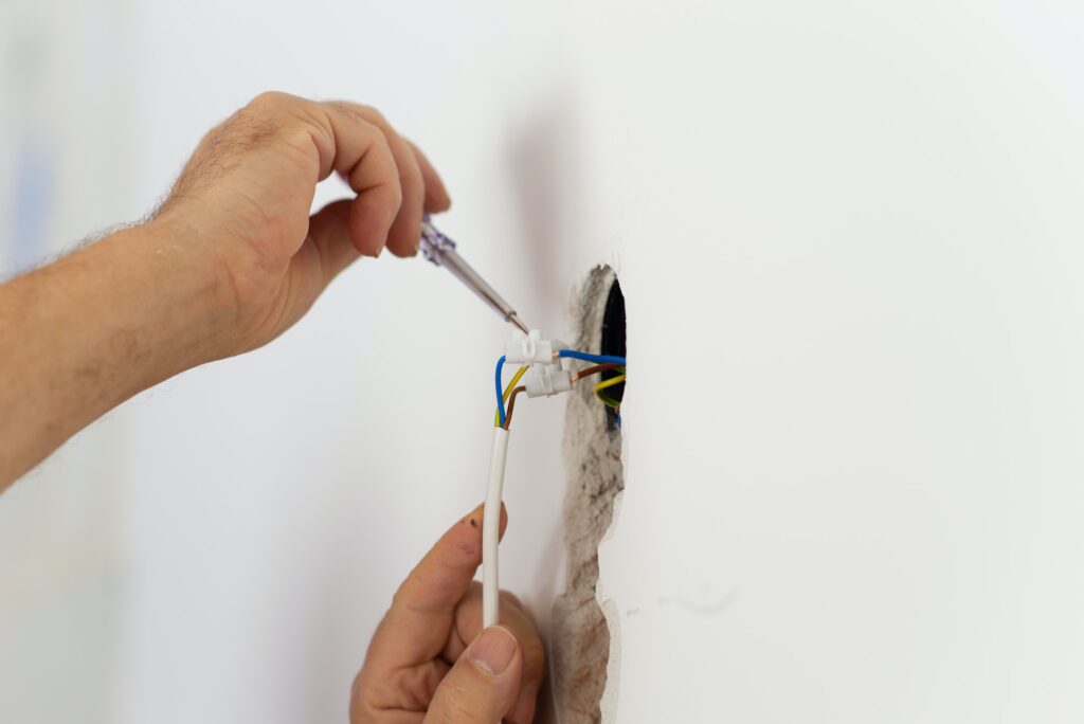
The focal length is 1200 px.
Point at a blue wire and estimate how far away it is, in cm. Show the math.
Pixel: (500, 391)
Opposite edges: (501, 356), (501, 426)
Size in pixels = 426 - 356 = 70 px
Physical size: about 2.6 cm
Distance from the camera = focal length * physical size / size in pixels = 1200 * 2.6 / 70 = 44.6 cm
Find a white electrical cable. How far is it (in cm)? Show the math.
Pixel: (492, 531)
Opposite edges: (486, 627), (499, 427)
Size in pixels = sqrt((499 - 486)^2 + (627 - 427)^2) = 200 px
Physical size: about 7.6 cm
Distance from the camera = focal length * physical size / size in pixels = 1200 * 7.6 / 200 = 45.6 cm
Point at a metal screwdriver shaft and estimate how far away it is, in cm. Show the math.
Pixel: (464, 272)
Opposite edges: (421, 230), (527, 332)
Size in pixels = sqrt((527 - 421)^2 + (332 - 230)^2) = 147 px
Physical size: about 6.4 cm
Distance from the camera = focal length * physical size / size in pixels = 1200 * 6.4 / 147 = 52.2 cm
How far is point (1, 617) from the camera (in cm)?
70.8
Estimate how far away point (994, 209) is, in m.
0.305
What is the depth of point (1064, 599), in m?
0.291
